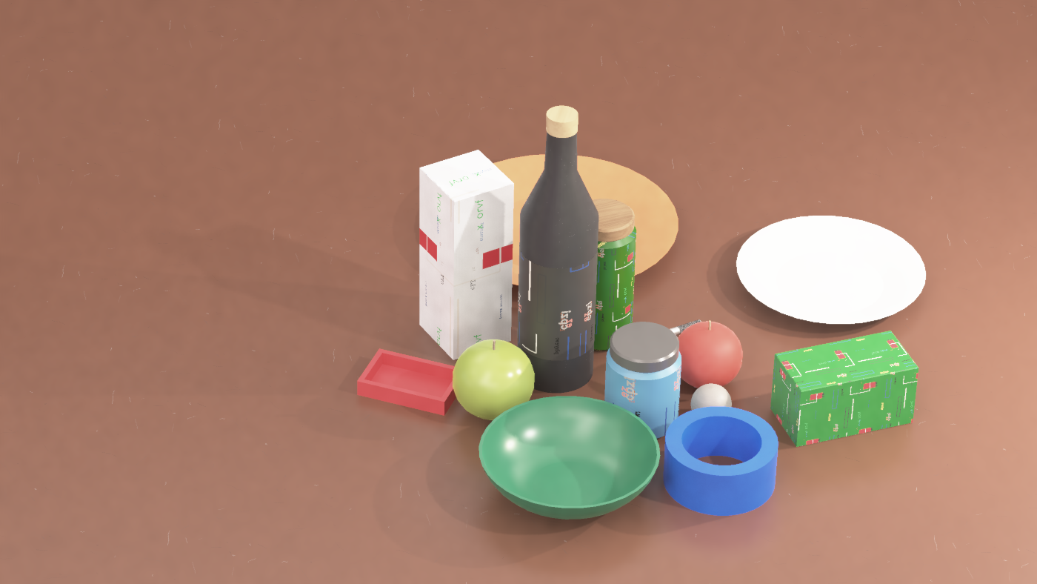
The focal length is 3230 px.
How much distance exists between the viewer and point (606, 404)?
309.9cm

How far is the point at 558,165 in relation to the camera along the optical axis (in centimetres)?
305.7

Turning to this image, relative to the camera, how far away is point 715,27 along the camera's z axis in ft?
12.349

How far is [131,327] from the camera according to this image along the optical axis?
3.262 m

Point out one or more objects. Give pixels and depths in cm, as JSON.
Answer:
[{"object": "bowl", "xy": [569, 456], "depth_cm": 309.6}, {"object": "box", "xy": [844, 388], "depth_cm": 309.8}]

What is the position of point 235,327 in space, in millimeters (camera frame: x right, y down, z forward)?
(-286, 36, 3266)

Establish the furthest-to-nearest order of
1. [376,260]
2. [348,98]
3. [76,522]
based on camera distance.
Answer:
[348,98] > [376,260] > [76,522]

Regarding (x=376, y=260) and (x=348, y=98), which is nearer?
(x=376, y=260)

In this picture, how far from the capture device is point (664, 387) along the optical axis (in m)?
3.087

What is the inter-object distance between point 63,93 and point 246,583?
2.876 ft

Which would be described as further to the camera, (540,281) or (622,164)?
(622,164)

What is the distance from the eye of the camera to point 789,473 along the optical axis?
3087 mm

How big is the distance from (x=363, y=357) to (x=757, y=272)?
426 mm

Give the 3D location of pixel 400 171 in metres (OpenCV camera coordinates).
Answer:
(-0.128, -0.131, 3.504)

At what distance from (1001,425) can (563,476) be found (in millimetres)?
440

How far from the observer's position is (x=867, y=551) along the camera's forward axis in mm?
2995

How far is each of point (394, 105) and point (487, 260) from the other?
0.482 meters

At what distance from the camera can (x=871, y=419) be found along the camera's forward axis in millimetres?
3133
